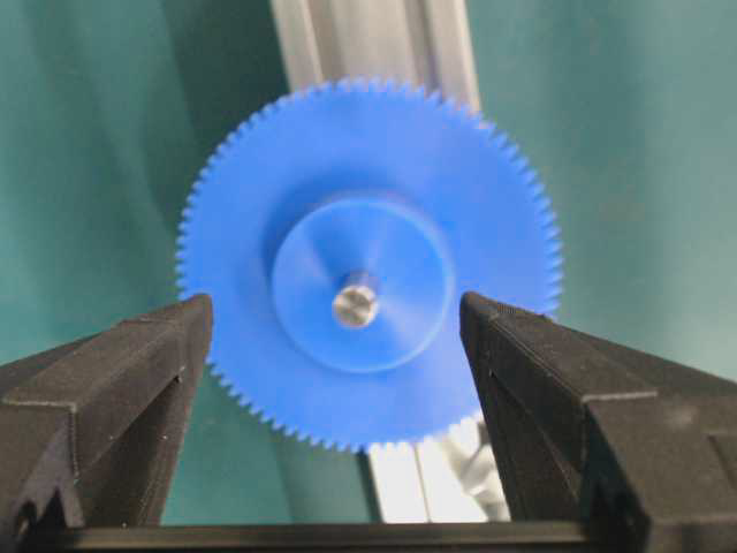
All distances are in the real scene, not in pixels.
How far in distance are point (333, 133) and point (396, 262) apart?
44mm

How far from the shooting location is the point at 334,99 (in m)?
0.221

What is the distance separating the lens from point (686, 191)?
264 millimetres

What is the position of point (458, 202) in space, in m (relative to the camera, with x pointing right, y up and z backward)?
(0.032, 0.021, -0.225)

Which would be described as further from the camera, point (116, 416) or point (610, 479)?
point (116, 416)

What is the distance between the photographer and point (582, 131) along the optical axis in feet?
0.858

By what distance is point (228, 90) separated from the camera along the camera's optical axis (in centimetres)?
26.9

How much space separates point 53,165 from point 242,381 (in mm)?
116

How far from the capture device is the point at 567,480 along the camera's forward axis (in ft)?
0.412

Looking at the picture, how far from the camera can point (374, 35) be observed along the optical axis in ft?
0.768

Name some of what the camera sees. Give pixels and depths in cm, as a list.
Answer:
- shaft [355, 307]: 21.1 cm
- large gear [370, 259]: 22.3 cm

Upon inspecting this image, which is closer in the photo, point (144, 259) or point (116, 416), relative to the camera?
point (116, 416)

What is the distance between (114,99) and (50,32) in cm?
3.3

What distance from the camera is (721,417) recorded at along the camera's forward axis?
0.092 m

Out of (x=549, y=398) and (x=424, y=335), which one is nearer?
(x=549, y=398)

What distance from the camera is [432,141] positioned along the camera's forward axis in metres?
0.221

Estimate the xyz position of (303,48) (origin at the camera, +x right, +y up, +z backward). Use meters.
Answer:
(-0.017, 0.072, -0.237)

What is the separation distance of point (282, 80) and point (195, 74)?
0.107 feet
